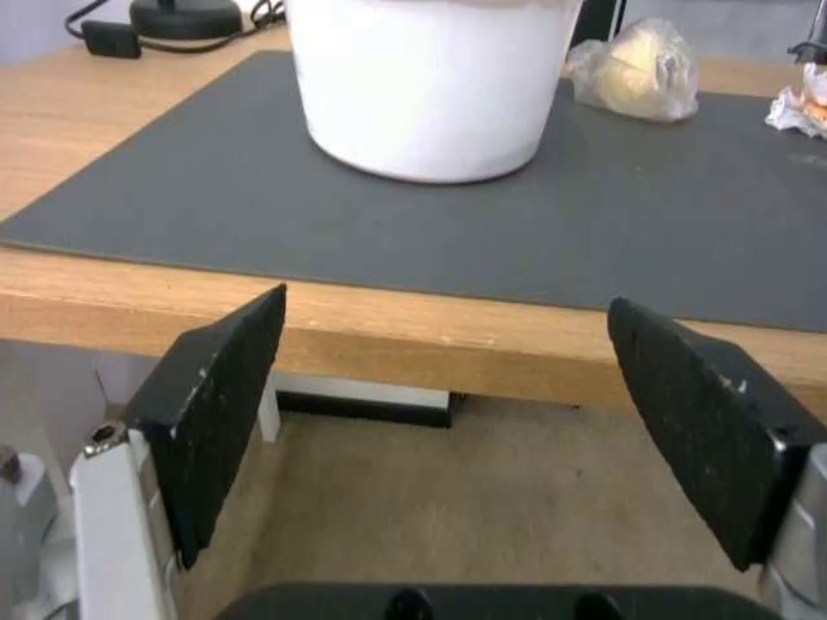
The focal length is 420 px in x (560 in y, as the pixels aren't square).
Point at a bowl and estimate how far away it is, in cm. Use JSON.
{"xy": [431, 86], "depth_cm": 23.6}
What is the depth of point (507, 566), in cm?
94.4
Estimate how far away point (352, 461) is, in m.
1.097
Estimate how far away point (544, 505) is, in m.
1.047
